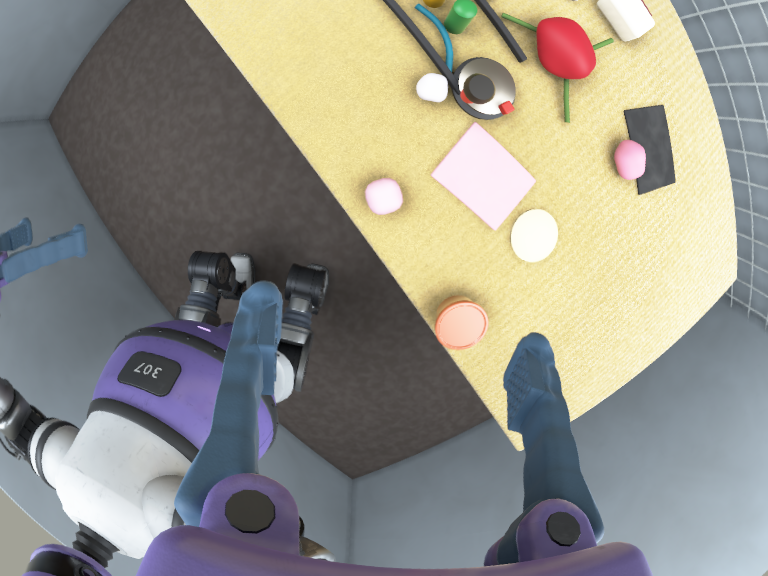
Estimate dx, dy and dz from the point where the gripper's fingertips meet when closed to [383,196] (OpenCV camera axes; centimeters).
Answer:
(-0.8, -15.7, 32.9)

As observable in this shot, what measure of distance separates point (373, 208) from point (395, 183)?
0.051 meters

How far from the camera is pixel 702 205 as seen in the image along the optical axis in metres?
0.504

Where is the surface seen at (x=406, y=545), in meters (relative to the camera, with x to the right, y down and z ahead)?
(0.118, 1.345, 1.290)

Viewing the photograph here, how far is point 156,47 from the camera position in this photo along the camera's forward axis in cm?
88.6

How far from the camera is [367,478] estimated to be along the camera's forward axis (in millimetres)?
1861

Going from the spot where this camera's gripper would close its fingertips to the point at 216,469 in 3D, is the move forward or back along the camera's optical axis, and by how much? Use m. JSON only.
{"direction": "back", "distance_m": 0.082}

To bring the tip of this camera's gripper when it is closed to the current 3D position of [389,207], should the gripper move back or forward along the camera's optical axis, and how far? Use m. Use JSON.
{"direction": "forward", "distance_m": 0.338}

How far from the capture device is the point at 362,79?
1.409ft

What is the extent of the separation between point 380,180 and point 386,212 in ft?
0.165

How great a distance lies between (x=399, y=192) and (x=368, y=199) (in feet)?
0.158

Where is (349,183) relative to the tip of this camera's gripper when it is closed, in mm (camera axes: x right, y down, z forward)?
(-63, -190, 362)

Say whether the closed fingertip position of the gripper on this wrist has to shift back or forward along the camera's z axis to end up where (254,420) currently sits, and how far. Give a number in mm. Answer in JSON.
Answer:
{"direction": "back", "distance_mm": 65}

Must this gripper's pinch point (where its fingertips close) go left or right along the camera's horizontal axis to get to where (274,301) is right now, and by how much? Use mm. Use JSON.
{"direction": "left", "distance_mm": 49}

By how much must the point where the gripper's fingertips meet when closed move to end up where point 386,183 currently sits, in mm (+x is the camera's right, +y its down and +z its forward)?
(-4, -177, 326)

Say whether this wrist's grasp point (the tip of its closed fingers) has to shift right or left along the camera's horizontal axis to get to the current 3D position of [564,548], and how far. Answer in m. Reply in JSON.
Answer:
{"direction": "right", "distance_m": 0.030}

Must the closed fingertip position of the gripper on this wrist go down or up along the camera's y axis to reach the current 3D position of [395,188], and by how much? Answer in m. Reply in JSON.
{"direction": "up", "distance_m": 0.170}

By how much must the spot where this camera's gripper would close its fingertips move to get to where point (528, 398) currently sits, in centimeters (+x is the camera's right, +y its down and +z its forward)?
(4.3, 1.8, -3.5)

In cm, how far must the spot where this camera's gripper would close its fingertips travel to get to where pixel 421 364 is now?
145.8

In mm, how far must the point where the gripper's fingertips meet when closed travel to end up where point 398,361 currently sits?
1433
